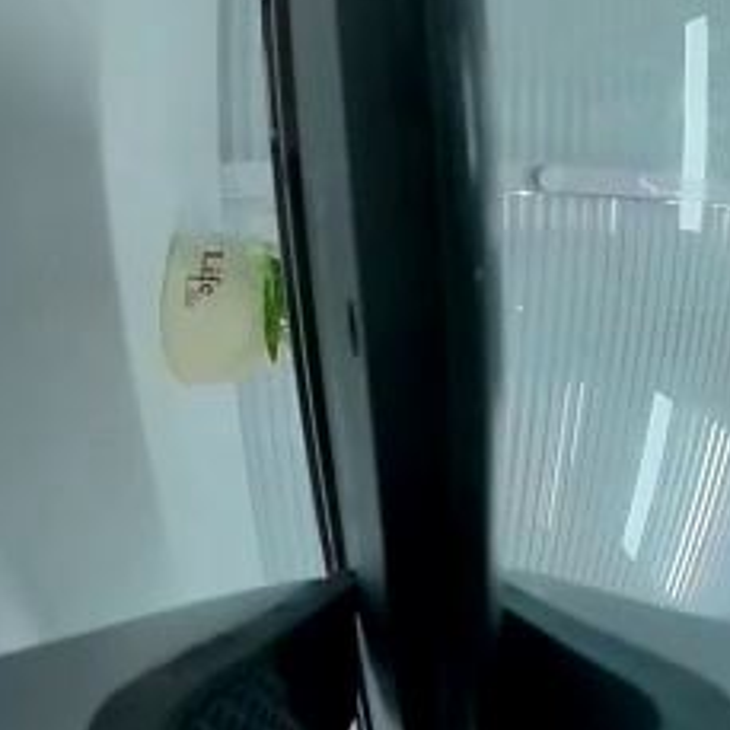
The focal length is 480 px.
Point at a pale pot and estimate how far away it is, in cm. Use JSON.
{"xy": [211, 304], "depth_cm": 34.5}
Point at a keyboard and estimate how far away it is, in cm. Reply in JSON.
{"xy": [387, 154], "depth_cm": 6.0}
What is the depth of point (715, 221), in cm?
58.8
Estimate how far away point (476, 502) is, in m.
0.070
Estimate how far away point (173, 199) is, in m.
0.367
